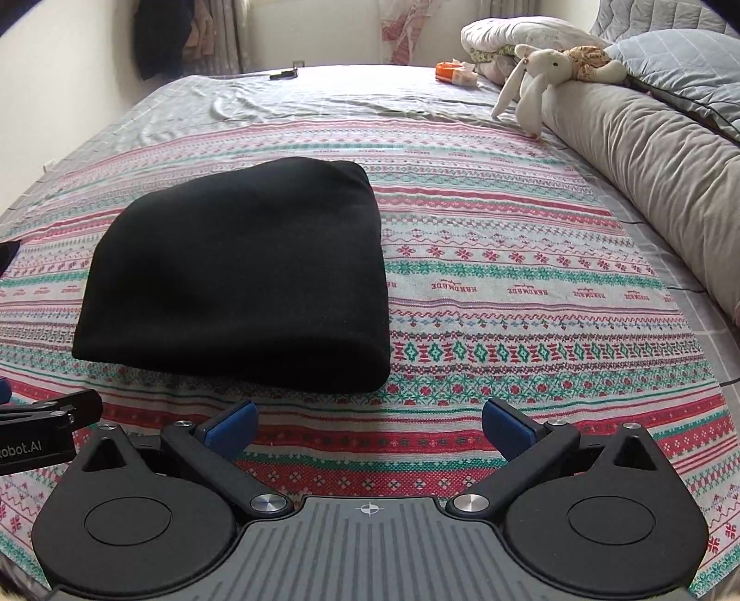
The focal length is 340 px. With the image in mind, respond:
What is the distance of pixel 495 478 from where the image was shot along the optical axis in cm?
6.5

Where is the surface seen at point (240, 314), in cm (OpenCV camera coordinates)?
(-7.8, -0.4, 19.2)

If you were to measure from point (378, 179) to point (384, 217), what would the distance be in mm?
93

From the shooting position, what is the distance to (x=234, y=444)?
0.331 ft

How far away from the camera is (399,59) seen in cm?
179.6

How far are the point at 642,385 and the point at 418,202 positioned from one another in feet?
0.986

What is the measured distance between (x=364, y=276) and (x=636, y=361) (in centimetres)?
24.3

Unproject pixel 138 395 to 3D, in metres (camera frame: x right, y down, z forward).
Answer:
(-0.174, 0.055, 0.208)

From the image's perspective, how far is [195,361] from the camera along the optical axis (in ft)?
0.586

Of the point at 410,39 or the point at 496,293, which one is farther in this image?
the point at 410,39

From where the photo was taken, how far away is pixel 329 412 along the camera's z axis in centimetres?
21.1

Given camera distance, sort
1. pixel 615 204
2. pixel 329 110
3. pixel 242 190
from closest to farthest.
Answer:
pixel 242 190
pixel 615 204
pixel 329 110

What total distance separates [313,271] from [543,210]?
32.1 centimetres

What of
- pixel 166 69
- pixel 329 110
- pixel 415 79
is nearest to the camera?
pixel 329 110

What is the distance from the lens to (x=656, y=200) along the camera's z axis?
332mm

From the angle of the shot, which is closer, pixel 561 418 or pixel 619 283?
pixel 561 418

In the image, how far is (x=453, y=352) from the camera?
239mm

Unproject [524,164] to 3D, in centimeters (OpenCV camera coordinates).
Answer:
(24.3, -25.3, 47.7)

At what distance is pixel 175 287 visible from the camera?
198 millimetres

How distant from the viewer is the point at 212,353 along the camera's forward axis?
177 millimetres

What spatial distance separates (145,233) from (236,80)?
135.3cm

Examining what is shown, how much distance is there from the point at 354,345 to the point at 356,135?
0.475 metres
